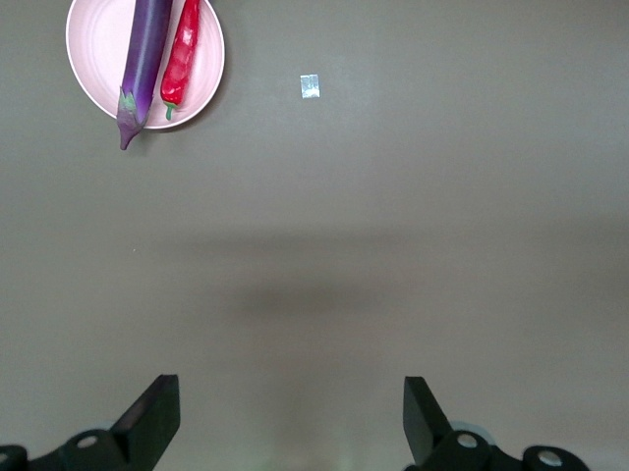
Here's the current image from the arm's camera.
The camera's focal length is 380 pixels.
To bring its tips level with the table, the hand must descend 16.3 inches.
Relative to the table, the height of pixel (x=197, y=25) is 0.7 inches.
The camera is 22.1 inches above the table.
